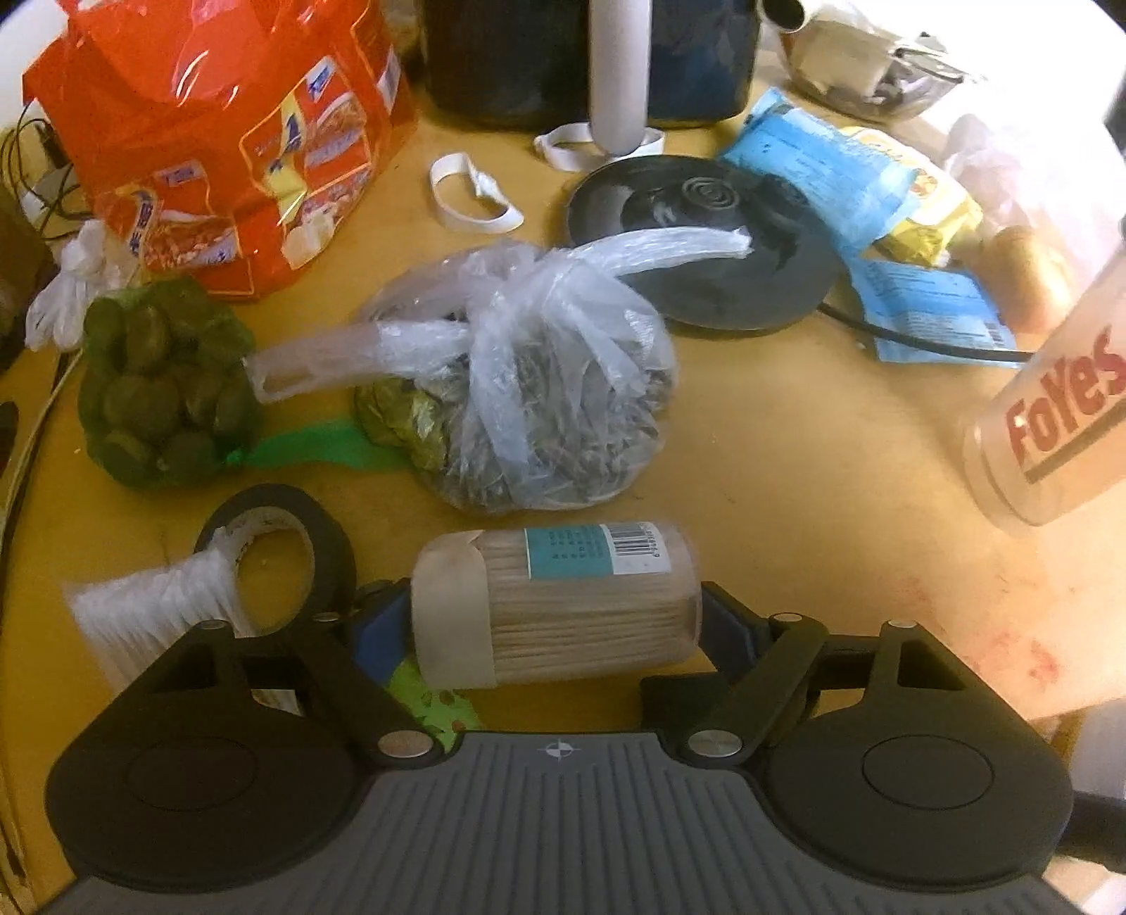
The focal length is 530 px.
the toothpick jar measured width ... 4.4 cm.
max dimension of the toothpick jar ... 7.9 cm.
